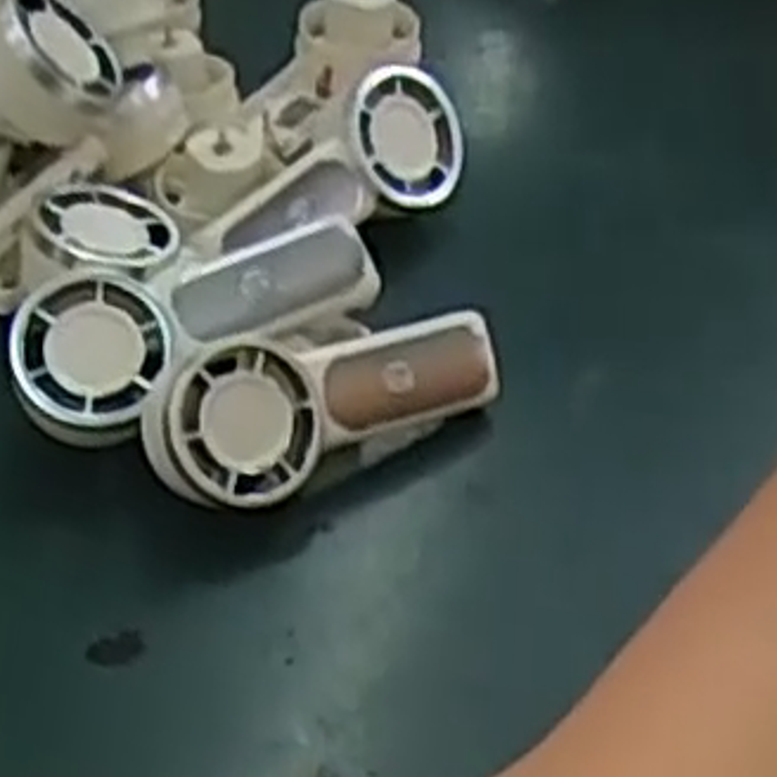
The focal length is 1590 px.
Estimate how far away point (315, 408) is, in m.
0.375
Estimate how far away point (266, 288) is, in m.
0.382
